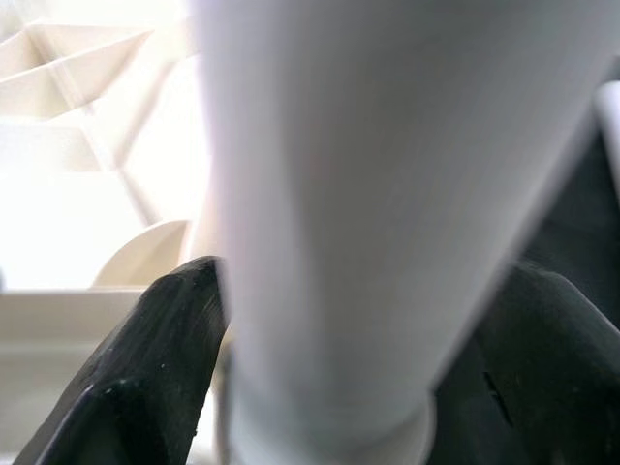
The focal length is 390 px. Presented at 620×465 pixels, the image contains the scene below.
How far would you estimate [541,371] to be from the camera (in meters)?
0.068

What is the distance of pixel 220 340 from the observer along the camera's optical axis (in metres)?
0.079

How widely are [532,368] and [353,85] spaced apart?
0.058 meters

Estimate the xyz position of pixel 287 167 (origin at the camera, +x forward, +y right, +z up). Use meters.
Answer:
(0.064, -0.004, 0.010)

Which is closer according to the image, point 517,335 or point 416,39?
point 416,39

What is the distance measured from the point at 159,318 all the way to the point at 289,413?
3.1 cm

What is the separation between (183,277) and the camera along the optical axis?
7.6cm

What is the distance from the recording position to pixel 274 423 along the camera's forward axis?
0.255 feet

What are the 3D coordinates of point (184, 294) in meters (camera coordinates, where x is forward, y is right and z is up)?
(0.072, -0.023, -0.012)

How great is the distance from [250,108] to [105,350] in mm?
46

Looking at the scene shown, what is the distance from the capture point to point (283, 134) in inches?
2.43

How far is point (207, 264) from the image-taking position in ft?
0.265

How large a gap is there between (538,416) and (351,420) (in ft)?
0.107

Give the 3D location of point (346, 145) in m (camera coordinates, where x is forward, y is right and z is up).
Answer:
(0.058, 0.005, 0.012)

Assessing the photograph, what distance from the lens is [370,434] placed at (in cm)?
7.8

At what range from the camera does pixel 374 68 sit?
2.10 inches

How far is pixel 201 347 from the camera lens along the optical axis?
7.2 centimetres

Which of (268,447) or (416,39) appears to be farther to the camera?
(268,447)
